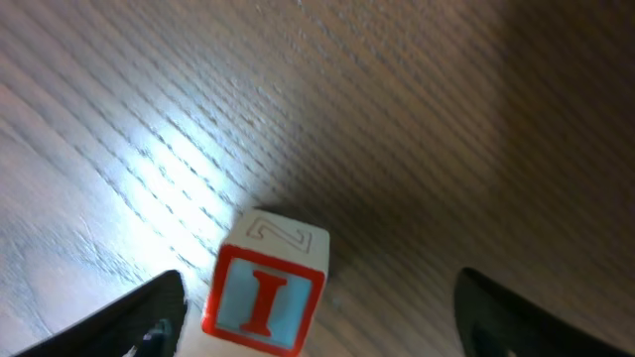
Question: Find the left/right offset of the block at (272, 262) relative to the tips of the gripper. Reply in plain English.
Answer: In the left-right direction, the block at (272, 262) is displaced from the claw by 1.1cm left.

